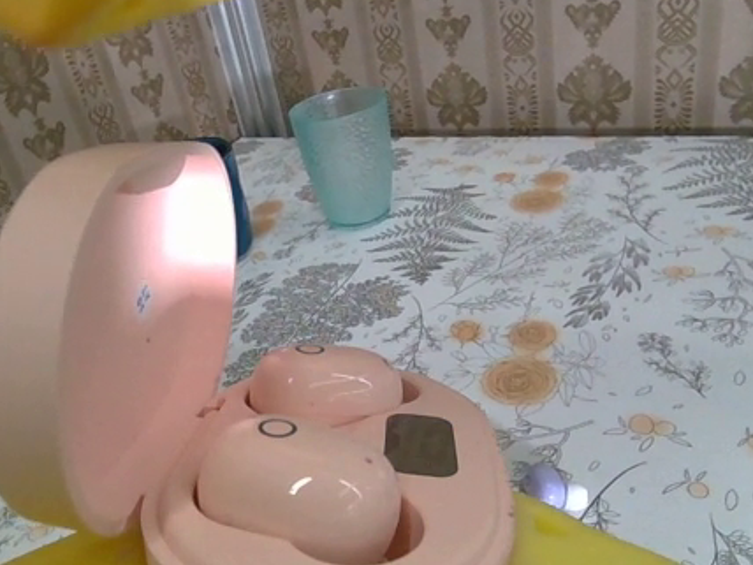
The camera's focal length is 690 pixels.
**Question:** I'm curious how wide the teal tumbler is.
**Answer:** Width-wise, the teal tumbler comes in at 6.9 cm.

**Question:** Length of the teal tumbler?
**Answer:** The length of the teal tumbler is about 11.2 cm.

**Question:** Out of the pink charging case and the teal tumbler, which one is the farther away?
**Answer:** Ranking the pink charging case and the teal tumbler by depth, the farther comes out as the teal tumbler.

